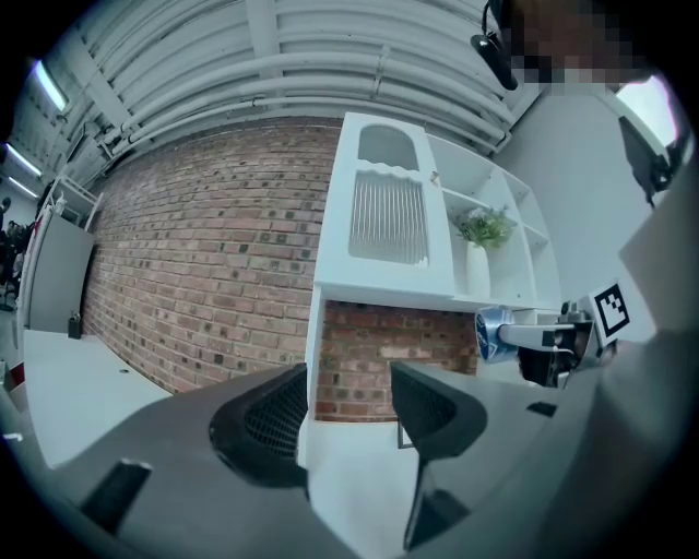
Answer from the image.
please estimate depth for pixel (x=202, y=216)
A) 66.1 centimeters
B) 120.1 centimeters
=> A
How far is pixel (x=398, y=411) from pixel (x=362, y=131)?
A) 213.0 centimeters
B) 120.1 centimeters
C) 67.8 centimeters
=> C
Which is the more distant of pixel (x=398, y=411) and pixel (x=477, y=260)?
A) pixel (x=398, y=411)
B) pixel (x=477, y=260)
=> B
